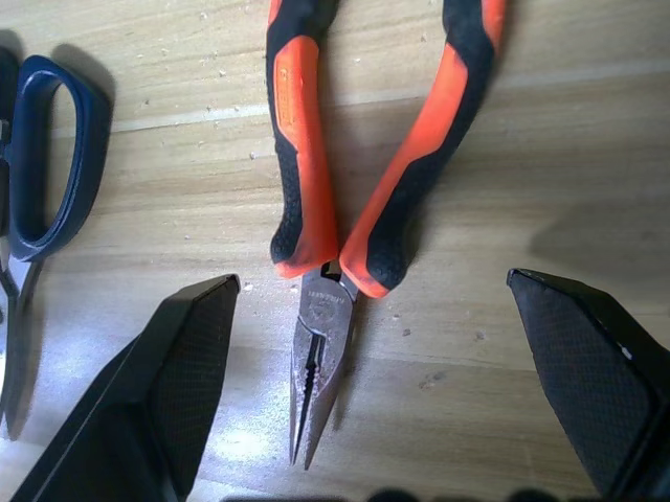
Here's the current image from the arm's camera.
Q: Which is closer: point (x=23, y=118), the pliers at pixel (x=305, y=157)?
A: The pliers at pixel (x=305, y=157) is nearer.
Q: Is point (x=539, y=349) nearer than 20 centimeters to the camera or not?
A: yes
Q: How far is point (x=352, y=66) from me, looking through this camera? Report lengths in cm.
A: Depth: 12.3 centimeters.
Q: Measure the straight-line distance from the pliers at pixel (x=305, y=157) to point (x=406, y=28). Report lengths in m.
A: Roughly 0.047 meters.
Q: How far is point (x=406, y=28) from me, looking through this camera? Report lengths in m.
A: Point (x=406, y=28) sits about 0.116 meters away.
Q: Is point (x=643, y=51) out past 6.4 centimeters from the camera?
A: yes
